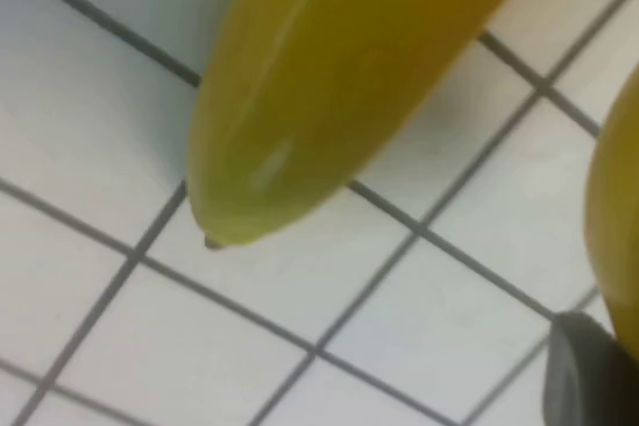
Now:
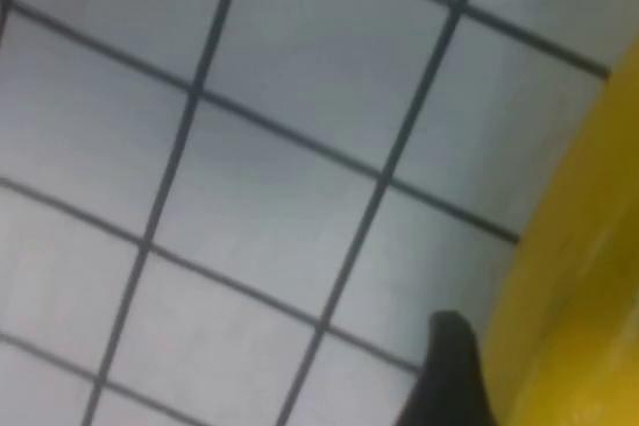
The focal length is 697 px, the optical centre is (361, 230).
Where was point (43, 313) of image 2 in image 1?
out of view
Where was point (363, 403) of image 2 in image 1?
[40, 71]
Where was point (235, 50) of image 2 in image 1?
out of view
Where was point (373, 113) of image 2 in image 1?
out of view
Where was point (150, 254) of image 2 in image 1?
out of view
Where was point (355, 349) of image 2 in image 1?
out of view
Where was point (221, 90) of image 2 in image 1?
out of view
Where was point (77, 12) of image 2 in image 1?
out of view
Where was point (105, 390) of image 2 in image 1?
out of view
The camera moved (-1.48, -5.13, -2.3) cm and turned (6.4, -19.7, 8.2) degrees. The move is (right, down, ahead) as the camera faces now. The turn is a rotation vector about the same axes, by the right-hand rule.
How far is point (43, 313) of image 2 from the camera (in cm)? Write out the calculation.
Same point in image 1: out of view, so can't triangulate
Depth by eye ≈ 17.6 cm
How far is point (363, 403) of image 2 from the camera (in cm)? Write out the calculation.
Same point in image 1: (40, 71)
Lens distortion: small
With the camera's turn undone = (40, 71) rotated by (-6.4, 19.7, -8.2) degrees = (290, 188)
Parallax in y = 188 - 403 = -215 px
Pixels from centre = 188 - 230 = -42 px
Depth = (focal length × move down - pixels from centre × move ahead) / parallax = (697 × (-5.13) - (-42) × (-2.3)) / (-215) = (-3575.61 - 96.6) / (-215) = -3672.21 / (-215) = 17.1 cm
